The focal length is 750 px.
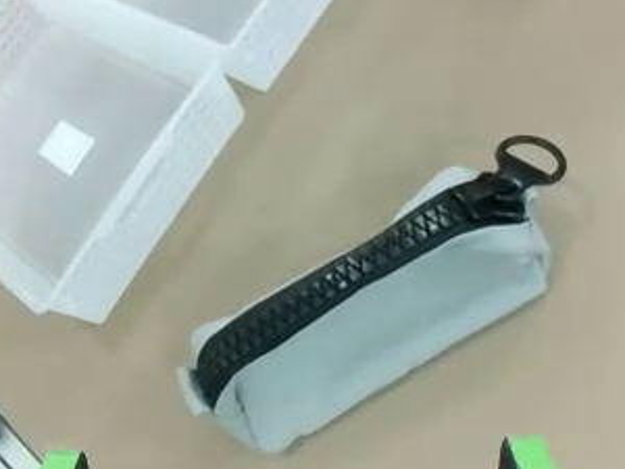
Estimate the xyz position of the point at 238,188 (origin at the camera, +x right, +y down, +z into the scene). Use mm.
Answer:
(-53, -33, 544)

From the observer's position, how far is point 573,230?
0.454 meters

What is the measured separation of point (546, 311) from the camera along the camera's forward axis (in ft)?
1.445

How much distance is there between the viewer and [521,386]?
43.0cm

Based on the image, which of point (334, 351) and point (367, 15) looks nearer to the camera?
point (334, 351)

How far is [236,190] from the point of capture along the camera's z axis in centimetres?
54.4

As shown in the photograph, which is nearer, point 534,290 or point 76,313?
point 534,290

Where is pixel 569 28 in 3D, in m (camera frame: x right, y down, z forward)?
(0.183, -0.146, 0.506)

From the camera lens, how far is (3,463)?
2.249ft

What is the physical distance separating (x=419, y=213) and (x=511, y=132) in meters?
0.134

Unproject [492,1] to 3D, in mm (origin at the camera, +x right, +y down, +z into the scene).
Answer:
(134, -172, 534)

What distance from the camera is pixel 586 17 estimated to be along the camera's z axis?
504 mm

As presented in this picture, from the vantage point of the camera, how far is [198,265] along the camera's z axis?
0.532 metres

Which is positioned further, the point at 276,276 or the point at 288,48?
the point at 288,48

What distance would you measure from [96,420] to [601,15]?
460mm

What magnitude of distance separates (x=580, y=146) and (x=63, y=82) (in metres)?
0.443

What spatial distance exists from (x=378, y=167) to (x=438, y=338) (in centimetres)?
12.7

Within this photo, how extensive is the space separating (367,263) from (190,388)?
139mm

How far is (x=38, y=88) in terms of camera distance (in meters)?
0.660

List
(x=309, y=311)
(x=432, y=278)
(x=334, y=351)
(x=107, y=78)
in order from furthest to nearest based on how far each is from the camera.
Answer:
(x=107, y=78), (x=334, y=351), (x=432, y=278), (x=309, y=311)

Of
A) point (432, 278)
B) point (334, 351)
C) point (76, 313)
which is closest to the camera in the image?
point (432, 278)

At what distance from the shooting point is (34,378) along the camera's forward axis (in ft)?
1.779

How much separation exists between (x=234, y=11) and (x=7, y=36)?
0.743ft
